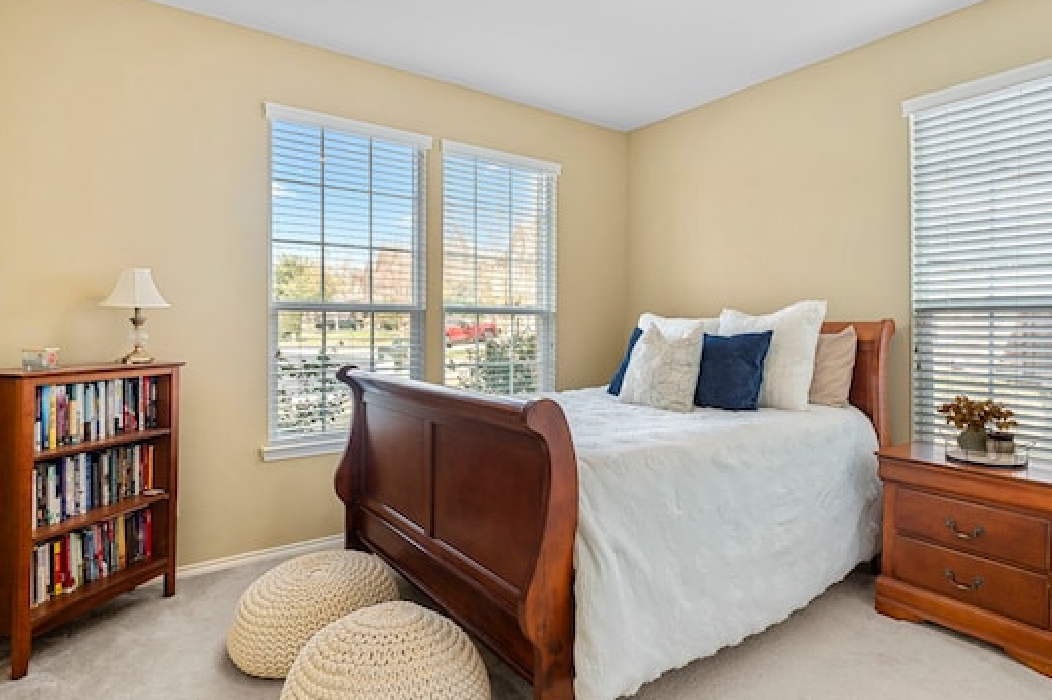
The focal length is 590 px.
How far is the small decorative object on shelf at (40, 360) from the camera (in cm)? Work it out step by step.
Edges: (21, 360), (59, 358)
Real span ≈ 14.1 cm
Span in pixels = √((59 - 21)² + (360 - 358)²) = 38 px
Depth = focal length × real span / span in pixels = 590 × 14.1 / 38 = 218.9 cm
